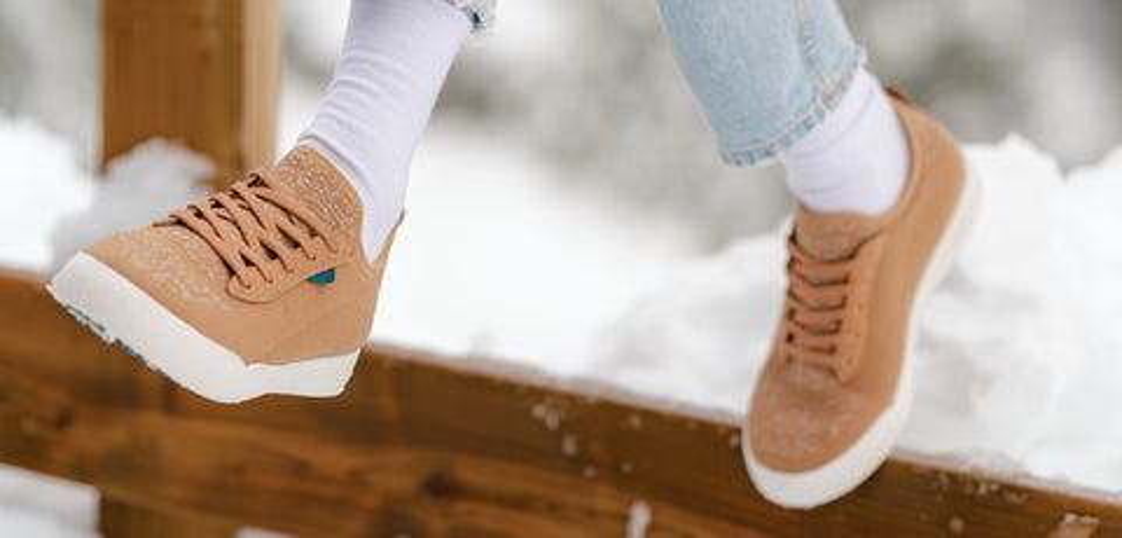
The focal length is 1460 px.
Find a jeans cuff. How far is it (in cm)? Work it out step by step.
Pixel: (800, 122)
Endpoints: (730, 164), (863, 64)
Span in pixels = √((863 − 730)² + (164 − 64)²) = 166 px
Actual span ≈ 10.1 cm
Depth = focal length × actual span ÷ span in pixels = 1460 × 10.1 ÷ 166 = 88.8 cm
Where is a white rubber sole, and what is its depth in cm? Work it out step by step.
Pixel: (896, 410)
Endpoints: (800, 508), (980, 188)
Span in pixels = √((980 − 800)² + (508 − 188)²) = 367 px
Actual span ≈ 23.5 cm
Depth = focal length × actual span ÷ span in pixels = 1460 × 23.5 ÷ 367 = 93.5 cm
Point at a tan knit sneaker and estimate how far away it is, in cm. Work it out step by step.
Pixel: (856, 328)
Endpoints: (781, 501), (940, 127)
Span in pixels = √((940 − 781)² + (501 − 127)²) = 406 px
Actual span ≈ 26.1 cm
Depth = focal length × actual span ÷ span in pixels = 1460 × 26.1 ÷ 406 = 93.9 cm
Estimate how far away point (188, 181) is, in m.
1.217
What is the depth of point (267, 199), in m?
0.804
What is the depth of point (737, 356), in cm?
123.9
